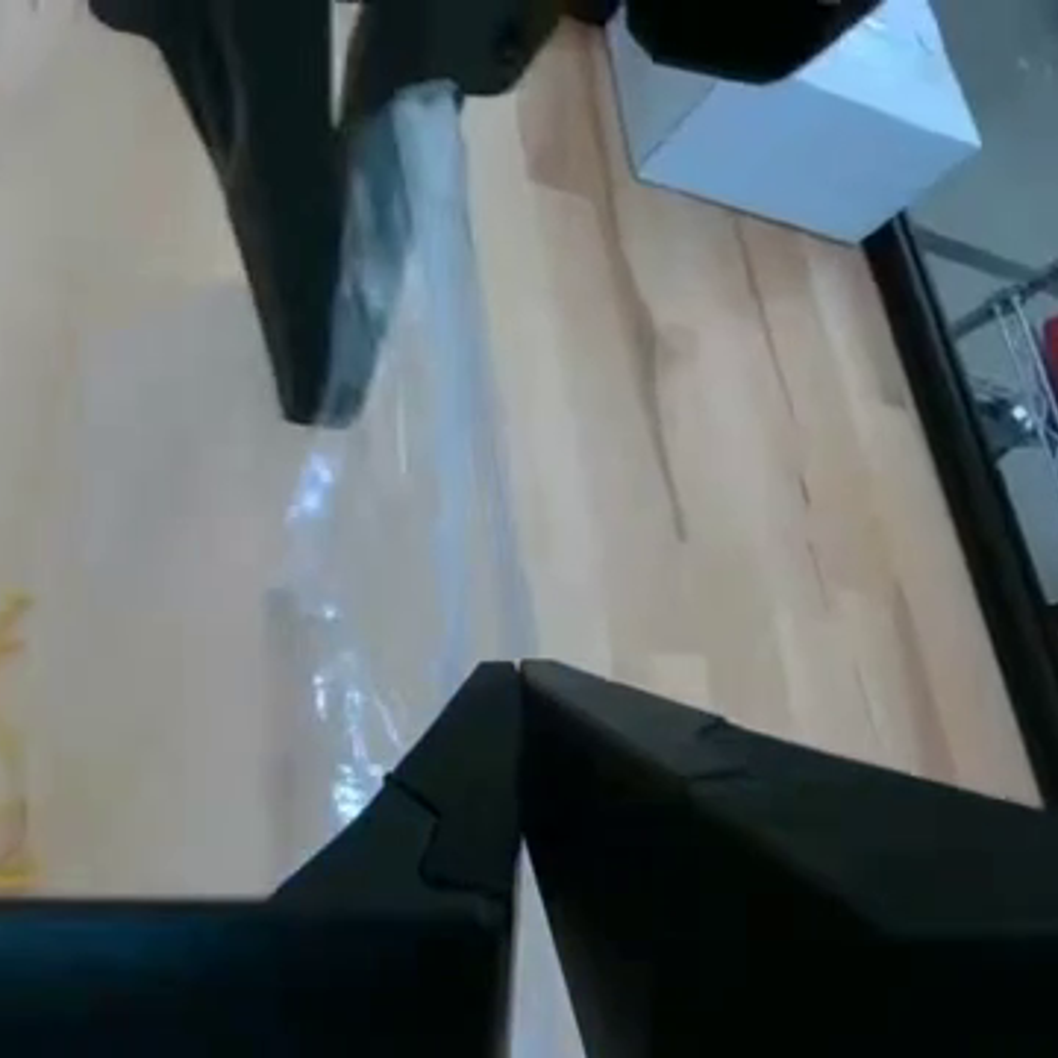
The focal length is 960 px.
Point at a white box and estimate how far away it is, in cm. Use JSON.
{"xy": [818, 148], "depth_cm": 45.7}
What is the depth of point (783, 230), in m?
0.505
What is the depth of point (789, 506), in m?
0.424
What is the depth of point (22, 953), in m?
0.034
